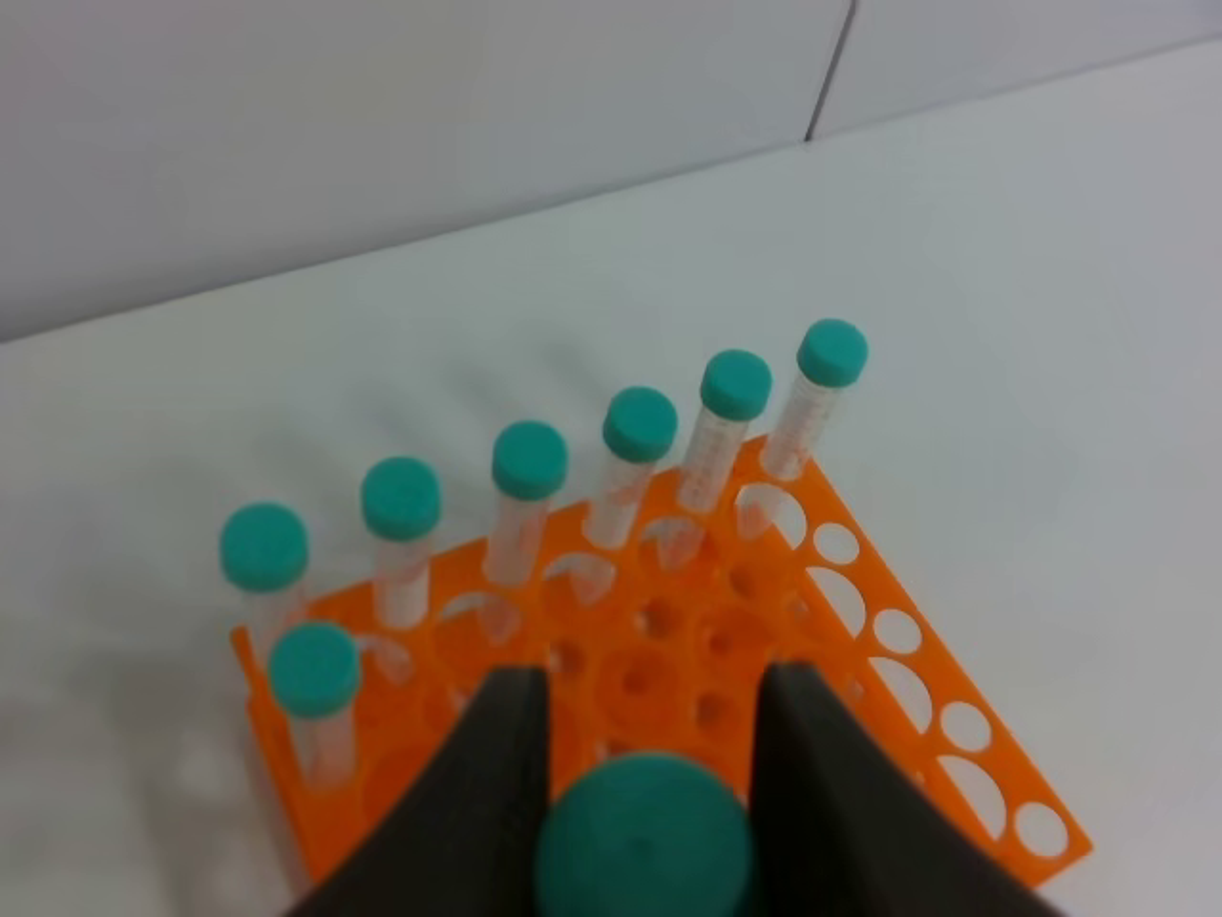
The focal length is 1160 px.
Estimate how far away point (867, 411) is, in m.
0.52
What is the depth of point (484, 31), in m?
0.47
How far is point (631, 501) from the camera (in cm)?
36.5
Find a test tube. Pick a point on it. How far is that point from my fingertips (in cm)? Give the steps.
Where the fingertips would meet: at (652, 747), depth ≈ 12.4 cm
Test tube: at (264, 543), depth ≈ 29.3 cm
Ahead = object depth − fingertip depth = 29.3 − 12.4 = 16.9 cm
Right of the fingertips ≈ -9.3 cm
Down from the fingertips ≈ -1.0 cm
Straight-line distance = √(ahead² + right² + down²) = √(16.9² + (-9.3)² + (-1.0)²) = 19.3 cm
